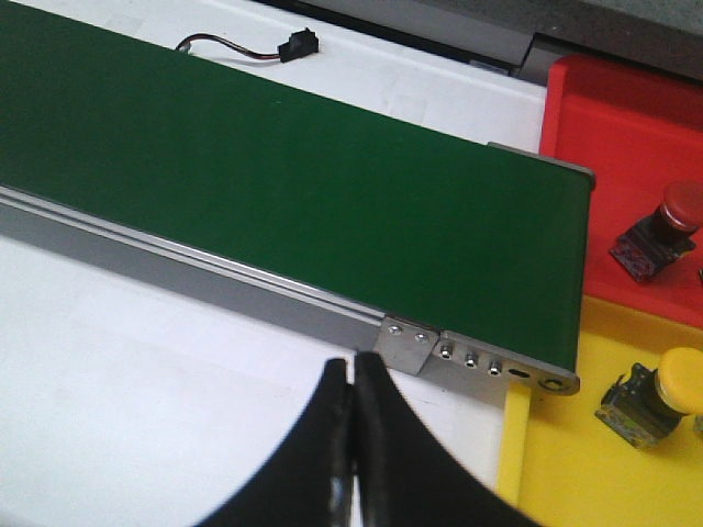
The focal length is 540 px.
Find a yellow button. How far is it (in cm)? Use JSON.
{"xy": [679, 376], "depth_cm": 29.7}
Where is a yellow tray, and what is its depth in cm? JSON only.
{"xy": [569, 472], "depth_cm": 33.8}
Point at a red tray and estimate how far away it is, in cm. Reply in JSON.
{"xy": [628, 123], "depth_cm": 50.9}
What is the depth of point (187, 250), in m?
0.32
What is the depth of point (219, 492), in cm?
31.6
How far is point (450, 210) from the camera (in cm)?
35.2
